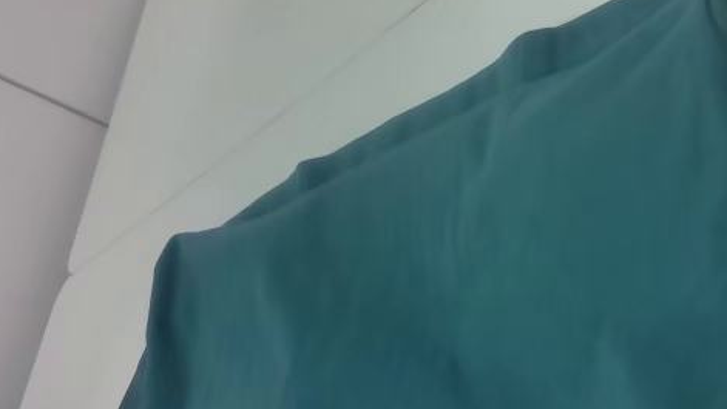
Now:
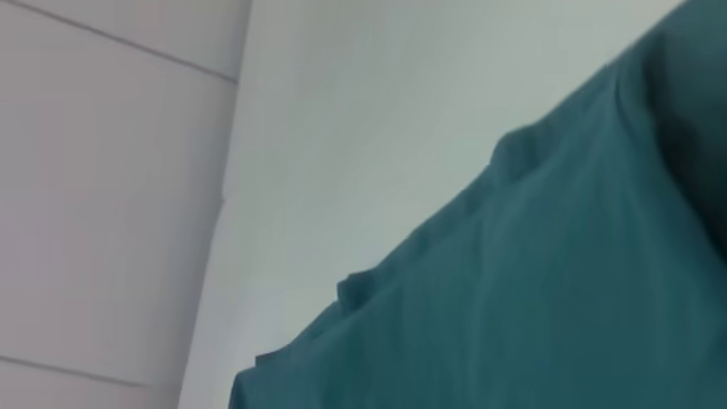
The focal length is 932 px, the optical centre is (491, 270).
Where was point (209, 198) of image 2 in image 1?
[54, 261]
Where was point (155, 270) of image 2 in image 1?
out of view
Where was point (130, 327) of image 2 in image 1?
out of view
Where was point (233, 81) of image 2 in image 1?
[104, 122]
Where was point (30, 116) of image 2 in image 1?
out of view
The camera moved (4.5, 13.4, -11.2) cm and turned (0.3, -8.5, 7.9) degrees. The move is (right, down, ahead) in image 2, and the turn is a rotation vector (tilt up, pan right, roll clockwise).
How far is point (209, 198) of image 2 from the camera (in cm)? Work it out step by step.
Match in image 1: (54, 261)
Lens distortion: small
With the camera's turn undone = (54, 261) rotated by (-0.3, 8.5, -7.9) degrees = (215, 314)
Shift in y = 314 − 198 = 116 px
Pixels from centre = 314 − 270 = 44 px
Depth = (focal length × move down − pixels from centre × move ahead) / shift = (932 × 13.4 − 44 × (-11.2)) / 116 = (12488.8 − (-492.8)) / 116 = 12981.6 / 116 = 111.9 cm
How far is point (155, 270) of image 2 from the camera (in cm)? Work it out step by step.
Match in image 1: out of view, so can't triangulate
Estimated depth ≈ 107.5 cm
